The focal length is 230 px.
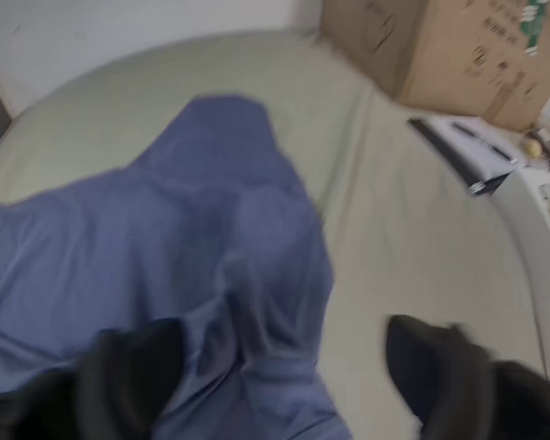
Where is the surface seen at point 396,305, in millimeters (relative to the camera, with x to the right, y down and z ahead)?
(99, 70, 164)

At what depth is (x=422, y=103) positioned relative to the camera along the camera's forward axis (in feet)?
1.096

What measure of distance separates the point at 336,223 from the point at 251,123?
0.170 metres

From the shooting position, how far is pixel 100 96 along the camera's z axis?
0.399m

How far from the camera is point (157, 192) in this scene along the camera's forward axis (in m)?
0.245

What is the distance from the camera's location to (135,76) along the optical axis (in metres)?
0.437

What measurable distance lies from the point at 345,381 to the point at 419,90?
439mm

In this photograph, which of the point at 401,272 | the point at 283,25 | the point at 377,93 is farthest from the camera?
the point at 283,25

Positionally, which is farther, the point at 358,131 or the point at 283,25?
the point at 283,25

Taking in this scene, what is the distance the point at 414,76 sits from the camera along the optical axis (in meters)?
0.293

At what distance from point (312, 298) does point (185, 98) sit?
1.181 feet

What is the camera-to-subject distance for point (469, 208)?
0.710 feet

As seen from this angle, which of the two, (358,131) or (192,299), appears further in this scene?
(358,131)

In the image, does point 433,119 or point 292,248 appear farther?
point 433,119

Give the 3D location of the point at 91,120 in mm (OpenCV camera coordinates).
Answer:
(-362, -193, 333)

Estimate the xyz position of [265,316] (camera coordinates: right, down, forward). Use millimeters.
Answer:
(-8, 78, 176)

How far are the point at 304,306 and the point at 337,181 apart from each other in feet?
0.435

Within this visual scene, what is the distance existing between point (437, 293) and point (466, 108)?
16.72 inches

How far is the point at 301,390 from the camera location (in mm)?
142

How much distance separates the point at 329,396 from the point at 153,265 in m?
0.193

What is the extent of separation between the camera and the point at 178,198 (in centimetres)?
23.5

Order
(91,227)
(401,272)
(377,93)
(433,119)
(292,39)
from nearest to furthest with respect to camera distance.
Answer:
(401,272) → (91,227) → (433,119) → (377,93) → (292,39)

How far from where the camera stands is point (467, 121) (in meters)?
0.312
